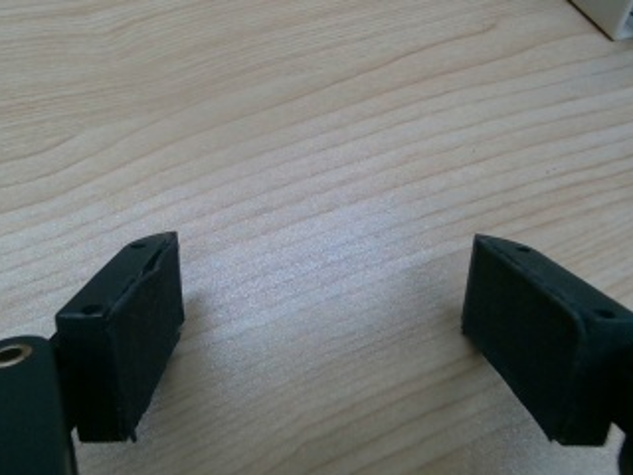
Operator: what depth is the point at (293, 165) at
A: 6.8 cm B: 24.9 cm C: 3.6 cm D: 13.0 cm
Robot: D
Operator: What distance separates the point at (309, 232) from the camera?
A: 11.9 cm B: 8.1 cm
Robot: A
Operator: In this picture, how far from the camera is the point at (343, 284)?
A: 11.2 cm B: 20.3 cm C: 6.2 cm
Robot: A
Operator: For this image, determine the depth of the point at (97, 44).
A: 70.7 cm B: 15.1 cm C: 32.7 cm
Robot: B
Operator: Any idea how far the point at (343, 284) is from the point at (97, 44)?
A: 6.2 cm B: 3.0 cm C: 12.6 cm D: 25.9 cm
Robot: C
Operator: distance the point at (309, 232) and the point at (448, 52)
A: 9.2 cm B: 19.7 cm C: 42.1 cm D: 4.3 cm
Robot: A
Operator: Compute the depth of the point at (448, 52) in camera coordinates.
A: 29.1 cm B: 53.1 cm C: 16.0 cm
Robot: C
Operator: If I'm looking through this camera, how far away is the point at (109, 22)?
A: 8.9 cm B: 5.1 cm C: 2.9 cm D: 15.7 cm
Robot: D
